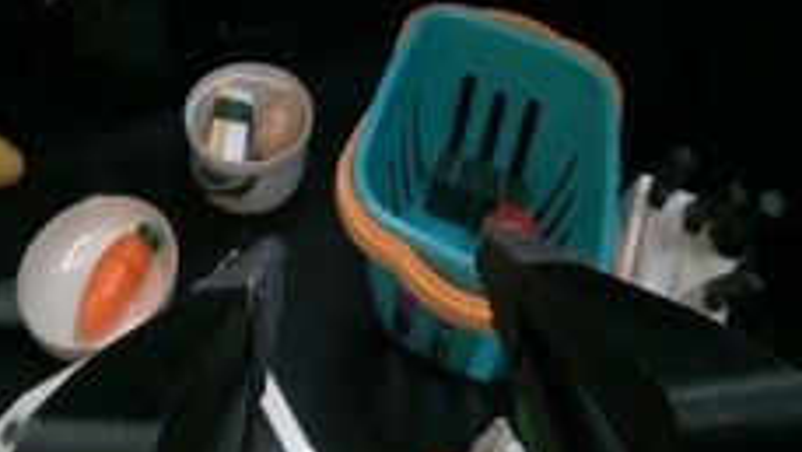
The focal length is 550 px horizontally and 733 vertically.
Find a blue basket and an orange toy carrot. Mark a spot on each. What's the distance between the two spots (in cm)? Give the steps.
Blue basket: at (474, 113), depth ~ 54.5 cm
Orange toy carrot: at (124, 264), depth ~ 43.0 cm
Difference across the image ~ 31.5 cm
Depth difference = 54.5 - 43.0 = 11.5 cm
Straight-line distance = sqrt(difference across the image**2 + depth difference**2) = sqrt(31.5**2 + 11.5**2) = 33.5 cm
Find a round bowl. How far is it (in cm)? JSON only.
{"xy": [54, 275], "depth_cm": 43.3}
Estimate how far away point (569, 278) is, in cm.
10.6
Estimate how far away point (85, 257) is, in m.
0.45
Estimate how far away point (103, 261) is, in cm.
42.9
